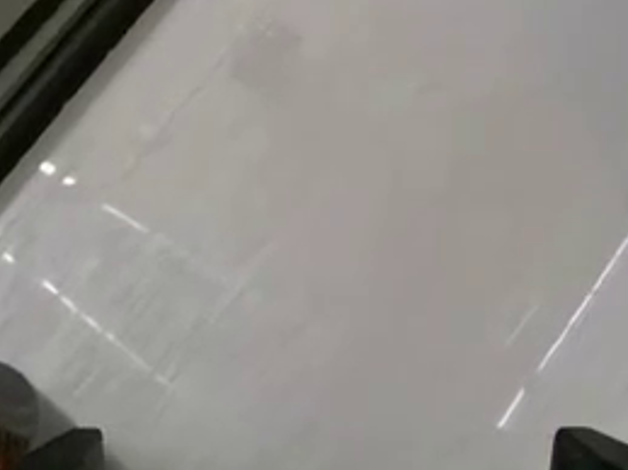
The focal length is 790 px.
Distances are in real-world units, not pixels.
Based on this photo, what's the distance between the point at 374,250 and the point at 457,127?
The point at 374,250 and the point at 457,127 are 3 inches apart.
Along the viewing direction, how far away is the point at 374,250?
The distance from the camera to the point at 374,250 is 13 inches.
How much distance separates the camera from the point at 73,132?
The distance between the lens and the point at 73,132 is 16 inches.
I'd like to know the distance between the point at 207,185 and the point at 304,216.
The distance from the point at 207,185 to the point at 304,216 is 2 inches.
Let me know the depth of the point at 457,127.
In camera coordinates, the point at 457,127 has a depth of 14 inches.
What's the z-distance of the point at 304,216 from the camera?
The picture puts the point at 304,216 at a depth of 14 inches.
I'm wondering how far the point at 153,185 is from the point at 52,102.
The point at 52,102 and the point at 153,185 are 3 inches apart.
